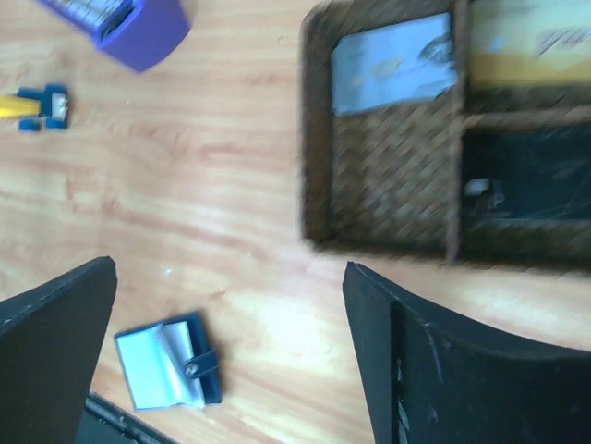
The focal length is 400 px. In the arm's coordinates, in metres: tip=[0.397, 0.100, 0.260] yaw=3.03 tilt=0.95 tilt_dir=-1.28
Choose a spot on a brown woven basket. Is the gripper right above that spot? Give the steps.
Brown woven basket: at (381, 156)
Going straight down, the gripper lands at: (369, 232)
Gap right in the image ≈ 0.012 m
Gap up in the image ≈ 0.067 m
Image right, in the arm's axes = (cos(yaw), sin(yaw)) = (cos(3.03), sin(3.03)) = (-0.994, 0.111)
Image up, in the arm's axes = (-sin(yaw), cos(yaw)) = (-0.111, -0.994)
Move = gap right × image right + gap up × image up = 0.012 × (-0.994, 0.111) + 0.067 × (-0.111, -0.994) = (-0.019, -0.065) m
Goal = tip + move = (0.397, 0.100) + (-0.019, -0.065) = (0.378, 0.035) m
Distance to move = √((-0.019)² + (-0.065)²) = 0.068 m
Lined up (within 0.02 m)? 0.068 ≥ 0.02, so no
